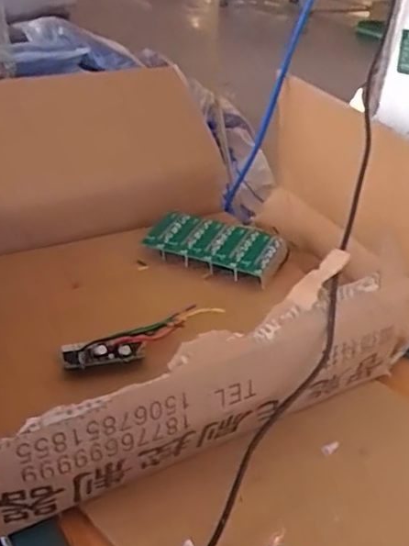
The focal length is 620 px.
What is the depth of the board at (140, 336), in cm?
61.7
